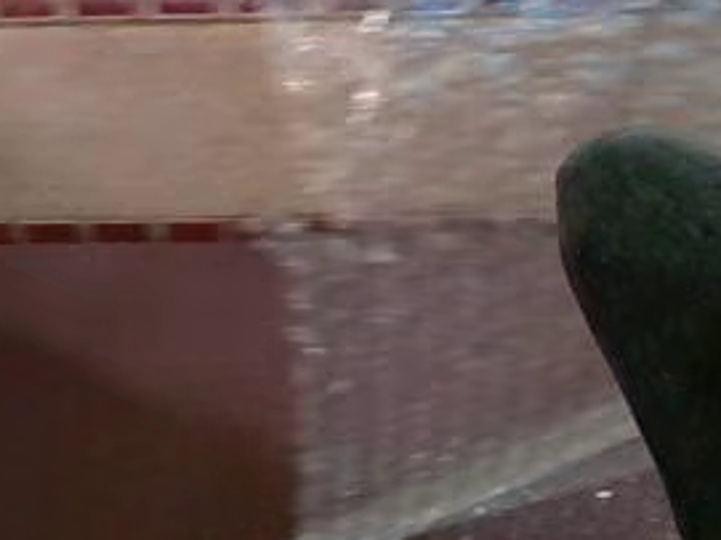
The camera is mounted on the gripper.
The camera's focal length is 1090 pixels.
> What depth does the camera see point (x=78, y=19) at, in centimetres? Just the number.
25
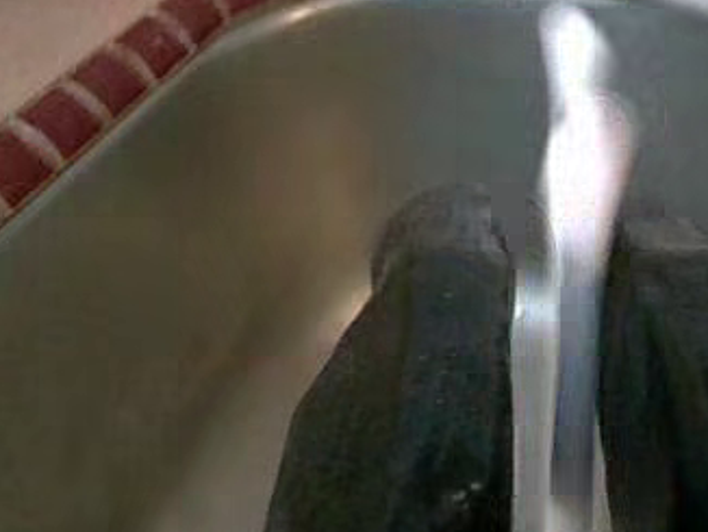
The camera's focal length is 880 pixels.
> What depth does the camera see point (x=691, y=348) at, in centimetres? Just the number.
6
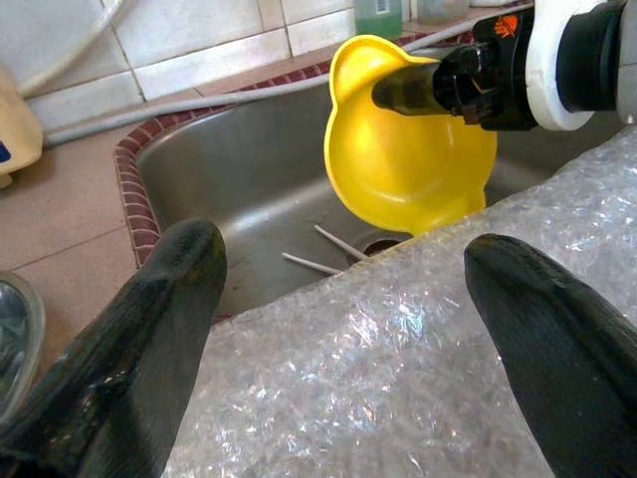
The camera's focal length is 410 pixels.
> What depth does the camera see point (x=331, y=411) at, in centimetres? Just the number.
10
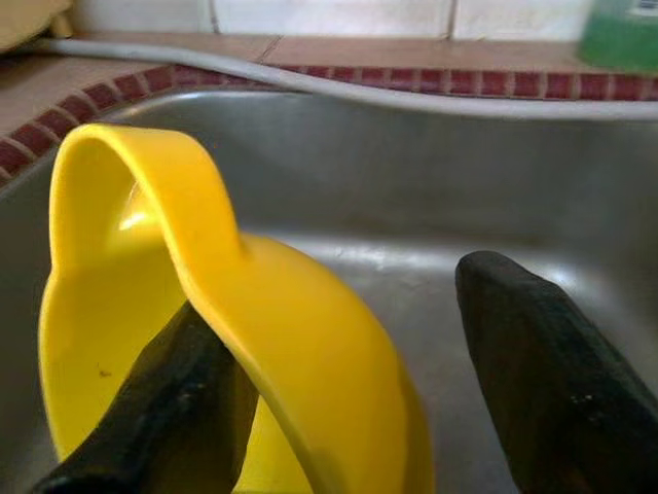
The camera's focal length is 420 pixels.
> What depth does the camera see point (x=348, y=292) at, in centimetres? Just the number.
9
